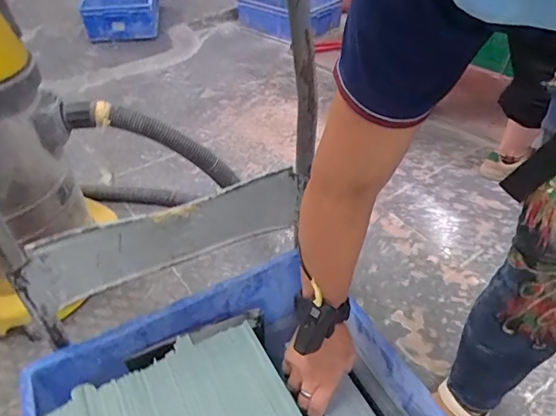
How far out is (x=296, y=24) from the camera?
1.820 feet

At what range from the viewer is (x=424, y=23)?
273 mm

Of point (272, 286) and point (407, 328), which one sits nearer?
point (272, 286)

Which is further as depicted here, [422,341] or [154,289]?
[154,289]

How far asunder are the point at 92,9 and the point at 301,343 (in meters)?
2.226

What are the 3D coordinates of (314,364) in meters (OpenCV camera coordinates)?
(0.047, 0.201, 0.574)

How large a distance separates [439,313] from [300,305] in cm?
61.2

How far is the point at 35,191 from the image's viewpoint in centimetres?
94.8

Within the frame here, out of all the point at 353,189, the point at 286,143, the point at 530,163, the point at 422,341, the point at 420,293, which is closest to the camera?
the point at 353,189

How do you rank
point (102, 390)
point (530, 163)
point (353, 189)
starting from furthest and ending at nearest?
point (102, 390) > point (530, 163) > point (353, 189)

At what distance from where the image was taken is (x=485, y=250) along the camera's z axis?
1.228 metres

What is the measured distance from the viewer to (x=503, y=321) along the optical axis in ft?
1.871

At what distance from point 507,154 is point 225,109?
3.503ft

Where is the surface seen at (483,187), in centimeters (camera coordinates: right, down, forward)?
(68.2, -6.9, 148.9)

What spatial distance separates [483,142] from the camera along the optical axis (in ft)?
5.235

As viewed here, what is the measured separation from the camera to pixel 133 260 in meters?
0.667

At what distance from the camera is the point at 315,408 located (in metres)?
0.568

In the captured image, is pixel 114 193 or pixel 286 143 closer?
pixel 114 193

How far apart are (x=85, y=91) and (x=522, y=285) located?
1935mm

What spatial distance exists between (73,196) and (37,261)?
530 millimetres

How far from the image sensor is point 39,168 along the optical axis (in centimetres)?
91.3

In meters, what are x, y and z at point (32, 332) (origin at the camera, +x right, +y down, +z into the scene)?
(-0.565, 0.286, 1.032)

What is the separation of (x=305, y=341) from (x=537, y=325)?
0.915 ft
